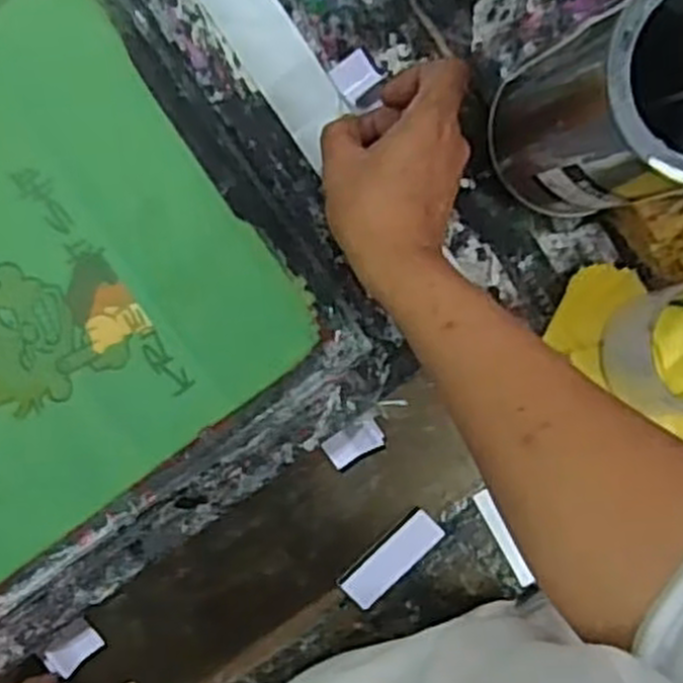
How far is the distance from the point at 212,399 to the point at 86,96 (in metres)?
0.215

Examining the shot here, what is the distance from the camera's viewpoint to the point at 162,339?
0.538 m

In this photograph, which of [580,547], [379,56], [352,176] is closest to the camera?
[580,547]

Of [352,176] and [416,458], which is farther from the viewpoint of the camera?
[416,458]

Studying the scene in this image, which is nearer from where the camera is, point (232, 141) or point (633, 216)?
point (232, 141)

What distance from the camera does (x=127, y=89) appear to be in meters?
0.527

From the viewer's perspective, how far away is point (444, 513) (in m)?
0.591

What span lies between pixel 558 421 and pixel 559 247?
233mm

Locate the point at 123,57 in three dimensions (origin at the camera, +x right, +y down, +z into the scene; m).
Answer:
(-0.144, -0.183, 0.526)

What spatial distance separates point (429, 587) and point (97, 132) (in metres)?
0.391

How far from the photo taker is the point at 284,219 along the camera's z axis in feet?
1.746

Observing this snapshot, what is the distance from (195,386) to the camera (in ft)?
1.787

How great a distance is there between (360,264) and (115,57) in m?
0.216

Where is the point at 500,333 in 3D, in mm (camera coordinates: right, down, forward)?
(75, -2, 434)

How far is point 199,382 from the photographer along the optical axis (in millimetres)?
545

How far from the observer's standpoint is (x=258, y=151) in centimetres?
51.9

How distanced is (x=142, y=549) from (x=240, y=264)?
0.662 ft

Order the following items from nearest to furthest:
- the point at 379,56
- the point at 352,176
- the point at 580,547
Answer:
the point at 580,547, the point at 352,176, the point at 379,56

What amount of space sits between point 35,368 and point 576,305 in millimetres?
373

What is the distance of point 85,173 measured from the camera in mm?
525

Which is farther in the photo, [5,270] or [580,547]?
[5,270]

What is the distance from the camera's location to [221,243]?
542 millimetres

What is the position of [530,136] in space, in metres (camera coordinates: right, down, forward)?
(0.113, -0.128, 0.574)
